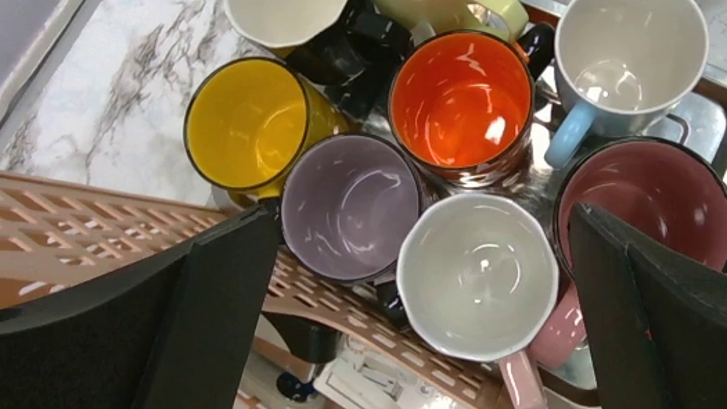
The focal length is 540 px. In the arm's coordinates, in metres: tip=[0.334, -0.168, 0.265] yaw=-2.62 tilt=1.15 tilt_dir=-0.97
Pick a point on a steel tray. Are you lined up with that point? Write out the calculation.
Steel tray: at (726, 108)
Where the gripper would land if lowered vertically: (495, 265)
Error right in the image ≈ 0.165 m
Error up in the image ≈ 0.105 m
Image right, in the arm's axes = (cos(yaw), sin(yaw)) = (cos(-2.62), sin(-2.62)) = (-0.867, -0.498)
Image up, in the arm's axes = (-sin(yaw), cos(yaw)) = (0.498, -0.867)
Move = error right * image right + error up * image up = 0.165 * (-0.867, -0.498) + 0.105 * (0.498, -0.867) = (-0.091, -0.173) m
Target = tip + move = (0.334, -0.168) + (-0.091, -0.173) = (0.243, -0.341) m
Distance to move = sqrt((-0.091)^2 + (-0.173)^2) = 0.195 m
Lined up (within 0.02 m)? 0.195 >= 0.02, so no
